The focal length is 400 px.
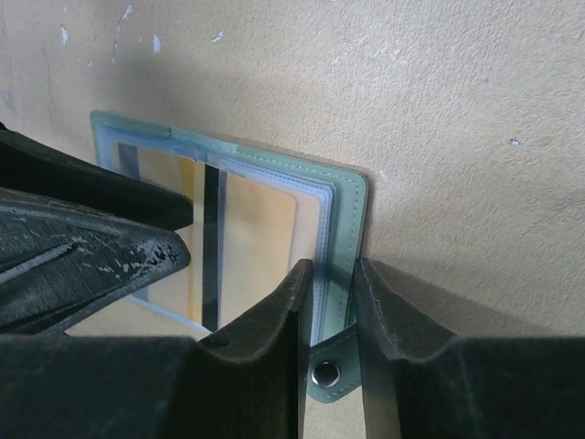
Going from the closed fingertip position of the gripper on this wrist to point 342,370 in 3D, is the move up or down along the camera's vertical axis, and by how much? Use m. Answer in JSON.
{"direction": "down", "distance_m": 0.039}

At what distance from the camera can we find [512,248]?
0.115m

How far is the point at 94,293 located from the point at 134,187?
0.053 metres

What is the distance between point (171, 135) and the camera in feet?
0.624

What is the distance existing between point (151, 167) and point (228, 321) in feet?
0.277

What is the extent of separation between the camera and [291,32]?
5.51 inches

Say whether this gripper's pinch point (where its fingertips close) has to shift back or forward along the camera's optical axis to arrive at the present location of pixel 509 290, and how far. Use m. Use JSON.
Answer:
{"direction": "back", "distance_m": 0.030}

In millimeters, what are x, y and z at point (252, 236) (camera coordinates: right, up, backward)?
(-17, -7, -175)

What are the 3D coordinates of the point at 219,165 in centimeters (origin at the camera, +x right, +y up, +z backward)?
(-3.1, 2.3, -17.5)

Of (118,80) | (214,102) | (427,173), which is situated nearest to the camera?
(427,173)

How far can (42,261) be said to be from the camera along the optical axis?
0.130 metres

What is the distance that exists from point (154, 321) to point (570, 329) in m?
0.219

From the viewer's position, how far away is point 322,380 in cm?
14.7

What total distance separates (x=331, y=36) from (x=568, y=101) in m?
0.075

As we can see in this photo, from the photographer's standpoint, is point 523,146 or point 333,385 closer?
point 523,146

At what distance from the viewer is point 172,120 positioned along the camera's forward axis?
0.189 meters

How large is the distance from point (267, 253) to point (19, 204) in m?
0.086

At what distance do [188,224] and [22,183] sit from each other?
0.064 metres

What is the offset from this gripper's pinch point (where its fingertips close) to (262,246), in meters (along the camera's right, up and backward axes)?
(-0.028, 0.006, -0.025)

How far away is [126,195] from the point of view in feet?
0.581

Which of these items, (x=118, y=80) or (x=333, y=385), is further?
(x=118, y=80)

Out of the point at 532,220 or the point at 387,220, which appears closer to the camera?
the point at 532,220

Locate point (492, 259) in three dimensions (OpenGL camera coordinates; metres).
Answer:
(0.064, -0.013, -0.120)

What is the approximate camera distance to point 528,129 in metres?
0.104

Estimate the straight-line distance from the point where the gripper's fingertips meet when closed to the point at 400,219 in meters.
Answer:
0.031

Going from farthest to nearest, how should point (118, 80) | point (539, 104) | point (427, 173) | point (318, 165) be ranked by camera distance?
point (118, 80)
point (318, 165)
point (427, 173)
point (539, 104)

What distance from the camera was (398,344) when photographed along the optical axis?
0.070 m
